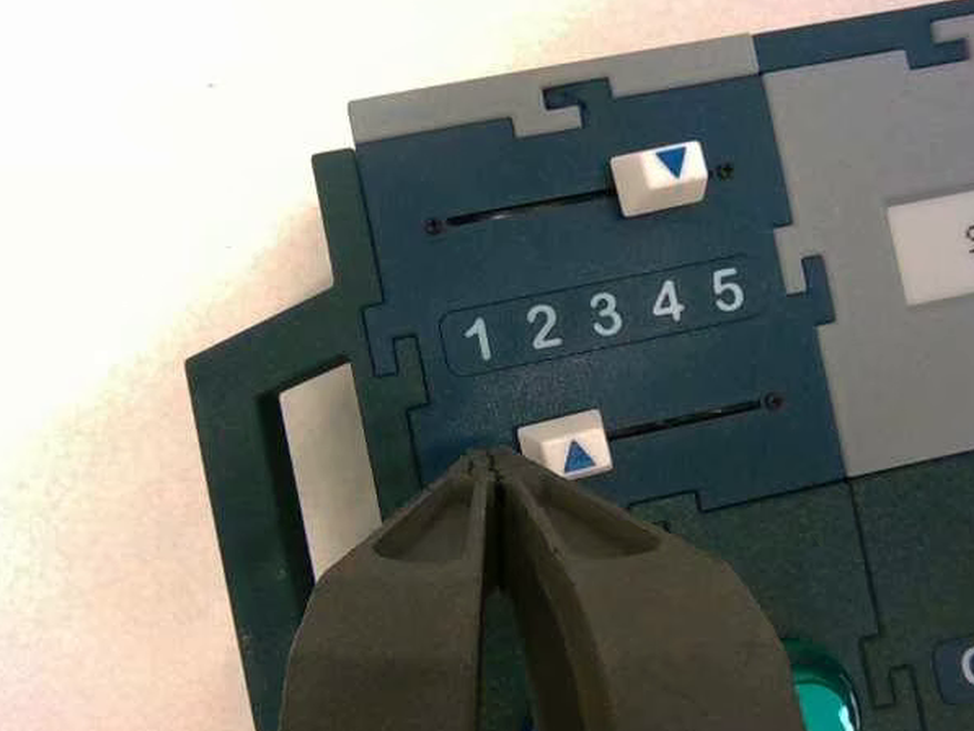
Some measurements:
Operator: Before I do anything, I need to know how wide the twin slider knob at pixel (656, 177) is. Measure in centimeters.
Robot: 1.4 centimeters
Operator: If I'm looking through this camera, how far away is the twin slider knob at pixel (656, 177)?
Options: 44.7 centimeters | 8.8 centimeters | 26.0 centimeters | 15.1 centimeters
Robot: 15.1 centimeters
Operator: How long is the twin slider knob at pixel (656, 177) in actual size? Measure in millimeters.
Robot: 20 millimeters
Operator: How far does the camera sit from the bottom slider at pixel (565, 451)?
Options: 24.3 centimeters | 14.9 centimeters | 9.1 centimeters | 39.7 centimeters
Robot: 14.9 centimeters
